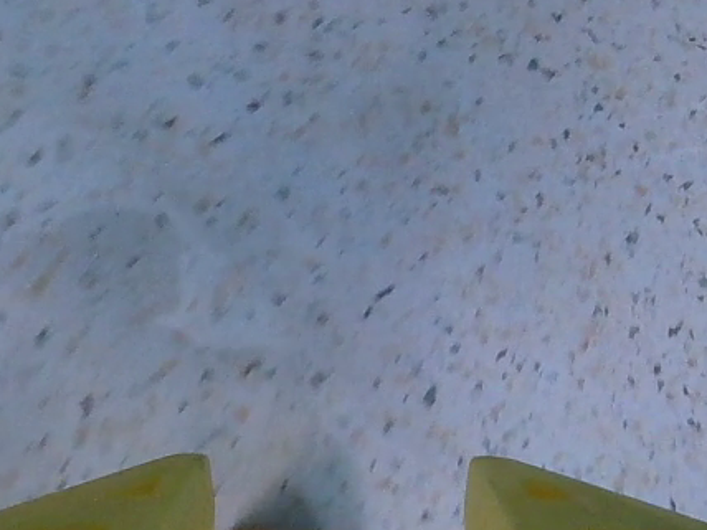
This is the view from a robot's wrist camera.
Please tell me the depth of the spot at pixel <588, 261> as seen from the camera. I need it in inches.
6.5 inches
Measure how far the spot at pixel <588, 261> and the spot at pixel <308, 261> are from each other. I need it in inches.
2.9 inches
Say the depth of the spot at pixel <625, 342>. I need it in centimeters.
16.8 centimeters
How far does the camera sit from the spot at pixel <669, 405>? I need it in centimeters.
17.4 centimeters
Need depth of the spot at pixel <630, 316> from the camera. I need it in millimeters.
169 millimeters
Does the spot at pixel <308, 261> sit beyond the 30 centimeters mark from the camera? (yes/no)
no
